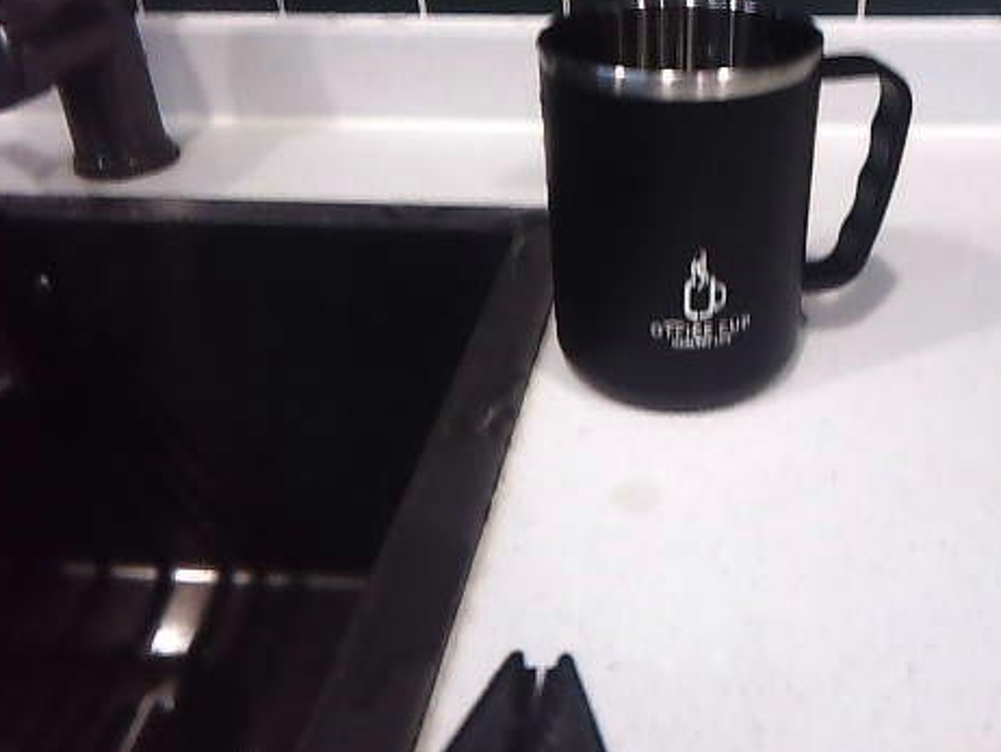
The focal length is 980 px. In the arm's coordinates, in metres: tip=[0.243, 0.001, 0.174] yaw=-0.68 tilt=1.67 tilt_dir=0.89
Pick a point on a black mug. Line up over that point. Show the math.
Black mug: pixel (681, 98)
Where the gripper would land: below the picture
Offset right in the picture ≈ 0.016 m
Offset up in the picture ≈ 0.187 m
Picture right, in the arm's axes = (cos(yaw), sin(yaw)) = (cos(-0.68), sin(-0.68)) = (0.778, -0.629)
Picture up, in the arm's axes = (-sin(yaw), cos(yaw)) = (0.629, 0.778)
Move = offset right × picture right + offset up × picture up = 0.016 × (0.778, -0.629) + 0.187 × (0.629, 0.778) = (0.130, 0.135) m
New position = tip + move = (0.243, 0.001) + (0.130, 0.135) = (0.373, 0.136) m
Length of the move = √(0.130² + 0.135²) = 0.187 m
Already lined up (within 0.02 m)? 0.187 ≥ 0.02, so no
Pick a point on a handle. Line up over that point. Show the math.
Handle: pixel (859, 232)
Where the gripper would land: below the picture
Offset right in the picture ≈ 0.077 m
Offset up in the picture ≈ 0.245 m
Picture right, in the arm's axes = (cos(yaw), sin(yaw)) = (cos(-0.68), sin(-0.68)) = (0.778, -0.629)
Picture up, in the arm's axes = (-sin(yaw), cos(yaw)) = (0.629, 0.778)
Move = offset right × picture right + offset up × picture up = 0.077 × (0.778, -0.629) + 0.245 × (0.629, 0.778) = (0.214, 0.142) m
New position = tip + move = (0.243, 0.001) + (0.214, 0.142) = (0.457, 0.143) m
Length of the move = √(0.214² + 0.142²) = 0.257 m
Already lined up (within 0.02 m)? 0.257 ≥ 0.02, so no
